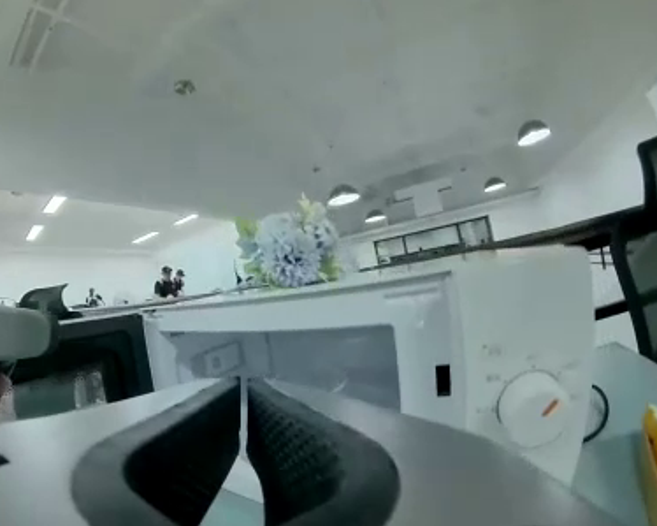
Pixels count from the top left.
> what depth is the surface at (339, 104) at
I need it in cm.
342.5cm.
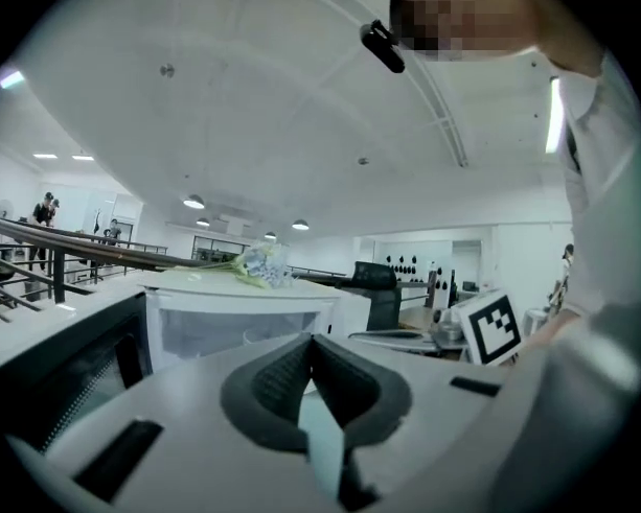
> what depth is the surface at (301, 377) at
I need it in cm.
9.0cm.
